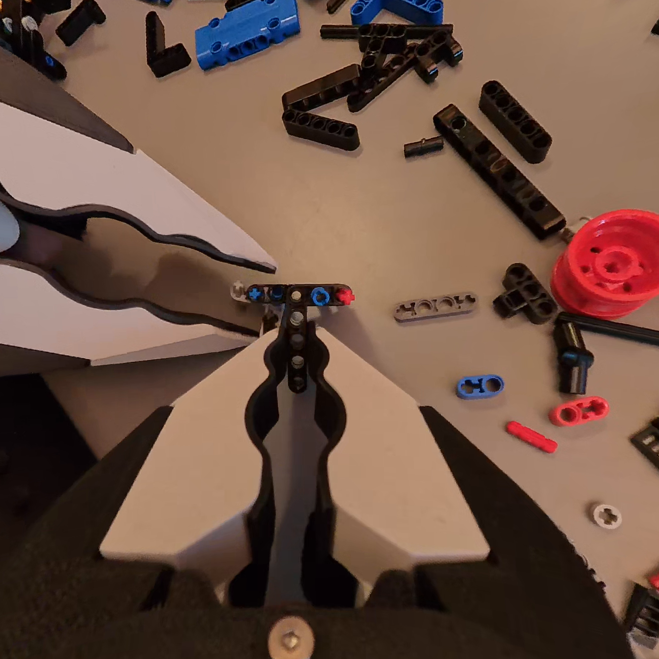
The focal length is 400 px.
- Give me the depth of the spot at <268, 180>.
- 198 mm
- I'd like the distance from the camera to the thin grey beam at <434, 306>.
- 159 mm
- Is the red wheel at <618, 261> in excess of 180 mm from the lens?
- nope
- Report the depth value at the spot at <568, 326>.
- 143 mm
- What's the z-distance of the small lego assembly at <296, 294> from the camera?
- 147 mm
